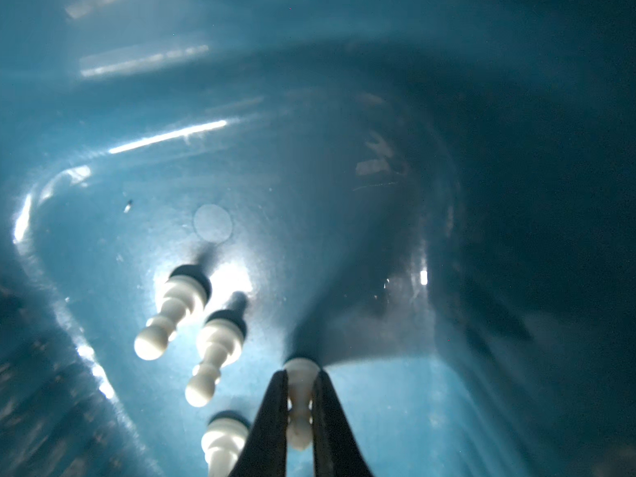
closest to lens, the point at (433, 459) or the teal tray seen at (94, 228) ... the teal tray seen at (94, 228)
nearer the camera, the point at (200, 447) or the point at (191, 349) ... the point at (191, 349)
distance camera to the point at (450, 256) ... 8.2 centimeters
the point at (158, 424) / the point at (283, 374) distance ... 7.2 centimeters
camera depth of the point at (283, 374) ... 9.0 centimeters
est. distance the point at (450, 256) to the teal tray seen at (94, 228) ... 10.8 centimeters
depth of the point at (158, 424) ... 11.7 centimeters
